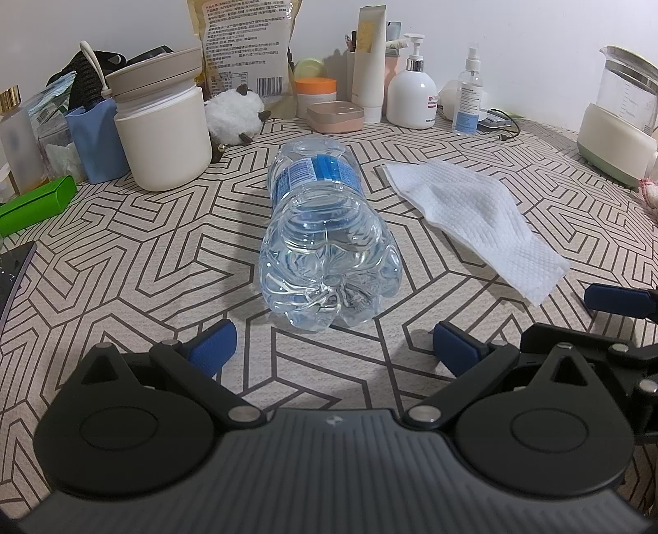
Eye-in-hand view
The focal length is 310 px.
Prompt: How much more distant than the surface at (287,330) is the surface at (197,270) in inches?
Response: 1.3 in behind.

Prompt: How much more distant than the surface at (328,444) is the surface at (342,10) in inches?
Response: 14.7 in behind.

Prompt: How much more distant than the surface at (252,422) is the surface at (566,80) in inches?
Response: 16.1 in behind.

